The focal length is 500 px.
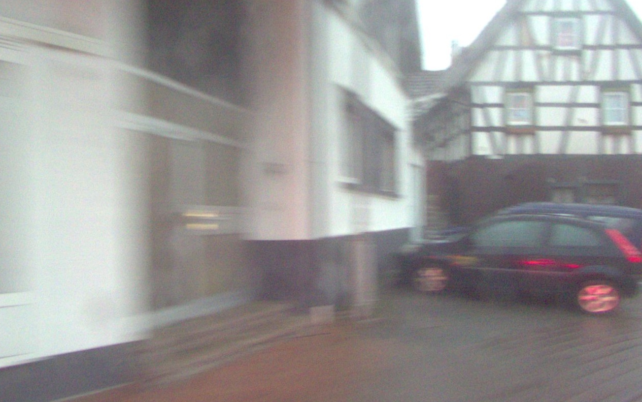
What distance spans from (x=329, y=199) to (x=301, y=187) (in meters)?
0.79

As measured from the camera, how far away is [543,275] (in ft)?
27.5

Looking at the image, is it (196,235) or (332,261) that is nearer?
(196,235)

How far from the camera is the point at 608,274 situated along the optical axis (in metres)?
8.24

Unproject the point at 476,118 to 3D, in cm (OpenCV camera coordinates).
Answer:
(530, -272, 1819)

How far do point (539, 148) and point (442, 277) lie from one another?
11.3 metres

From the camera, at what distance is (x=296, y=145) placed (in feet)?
21.4

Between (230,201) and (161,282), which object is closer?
(161,282)

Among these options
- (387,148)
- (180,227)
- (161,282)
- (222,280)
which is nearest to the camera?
(161,282)

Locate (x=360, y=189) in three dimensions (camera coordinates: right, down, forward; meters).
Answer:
(0.65, -0.18, 8.59)

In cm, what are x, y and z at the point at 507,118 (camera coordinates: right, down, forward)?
(651, -277, 1869)

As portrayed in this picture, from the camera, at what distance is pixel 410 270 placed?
916cm

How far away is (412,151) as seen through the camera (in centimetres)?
1427

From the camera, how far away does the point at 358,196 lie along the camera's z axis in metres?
8.49

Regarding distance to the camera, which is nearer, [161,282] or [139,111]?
[139,111]

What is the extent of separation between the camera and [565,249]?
8.35 metres

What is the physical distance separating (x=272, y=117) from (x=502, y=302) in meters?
4.75

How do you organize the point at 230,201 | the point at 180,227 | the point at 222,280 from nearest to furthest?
the point at 180,227
the point at 222,280
the point at 230,201

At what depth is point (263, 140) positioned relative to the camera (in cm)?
671

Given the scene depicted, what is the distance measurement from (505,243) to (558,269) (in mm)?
857

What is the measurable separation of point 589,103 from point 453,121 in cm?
443

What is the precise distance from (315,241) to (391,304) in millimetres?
1910

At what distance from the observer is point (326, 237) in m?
6.93
